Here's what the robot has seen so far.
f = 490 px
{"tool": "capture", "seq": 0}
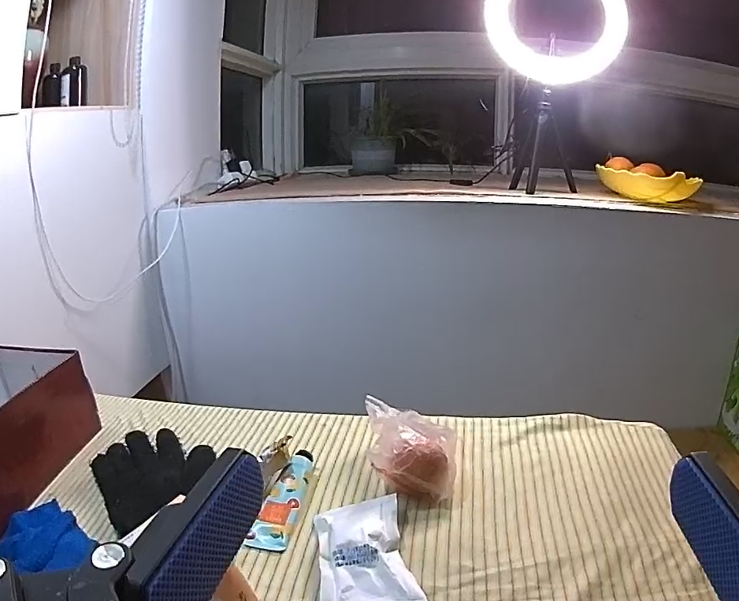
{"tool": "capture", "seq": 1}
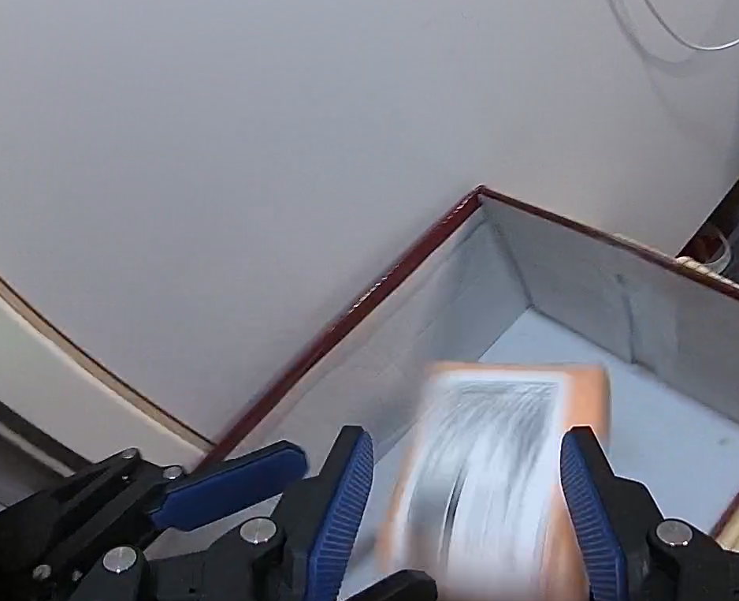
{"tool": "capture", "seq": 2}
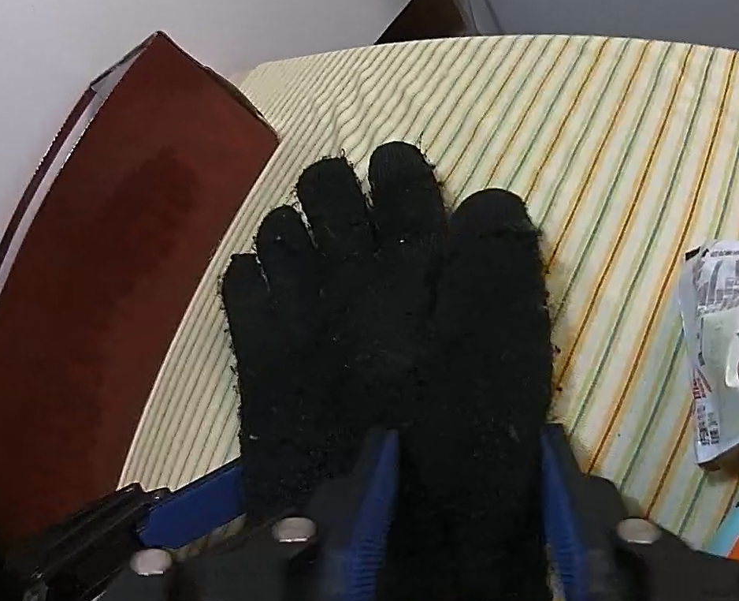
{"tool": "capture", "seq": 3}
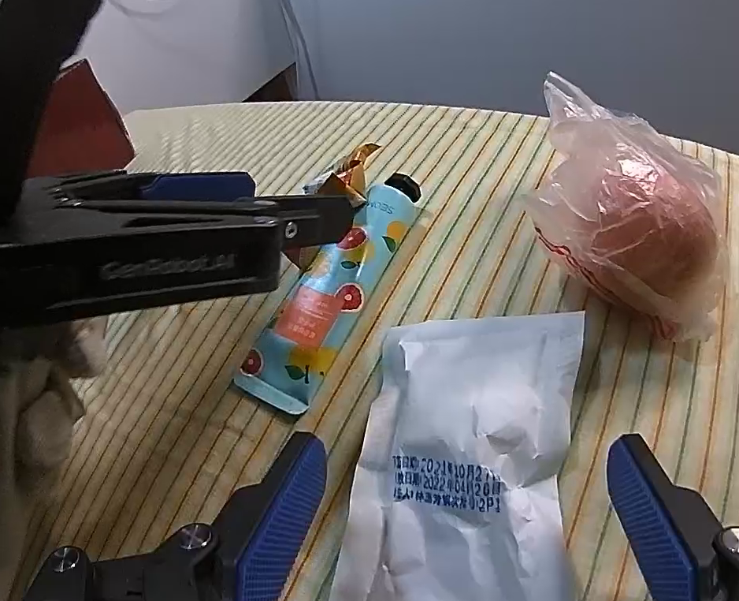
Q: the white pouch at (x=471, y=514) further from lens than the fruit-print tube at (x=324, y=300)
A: no
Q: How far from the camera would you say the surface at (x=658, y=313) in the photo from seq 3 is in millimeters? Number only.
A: 137
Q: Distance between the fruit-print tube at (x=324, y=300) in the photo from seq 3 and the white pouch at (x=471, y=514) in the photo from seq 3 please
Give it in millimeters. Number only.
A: 96
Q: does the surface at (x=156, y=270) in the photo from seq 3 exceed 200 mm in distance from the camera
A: no
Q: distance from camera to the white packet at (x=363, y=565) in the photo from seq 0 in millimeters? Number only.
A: 301
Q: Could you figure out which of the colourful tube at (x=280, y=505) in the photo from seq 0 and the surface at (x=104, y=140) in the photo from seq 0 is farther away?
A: surface at (x=104, y=140) in the photo from seq 0
